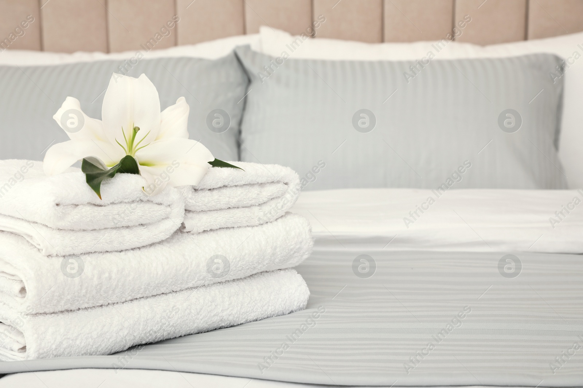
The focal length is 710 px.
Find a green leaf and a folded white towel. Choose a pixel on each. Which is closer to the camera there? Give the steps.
Green leaf: pixel (104, 174), depth ≈ 72.7 cm
Folded white towel: pixel (239, 196), depth ≈ 83.6 cm
Comparison: 72.7 < 83.6
Closer: green leaf
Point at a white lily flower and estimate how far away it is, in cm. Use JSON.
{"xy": [132, 135], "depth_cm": 79.0}
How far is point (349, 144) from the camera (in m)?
1.49
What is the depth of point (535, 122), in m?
1.55
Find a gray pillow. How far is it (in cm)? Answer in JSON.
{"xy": [406, 121], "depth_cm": 151.0}
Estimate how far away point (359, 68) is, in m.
1.61
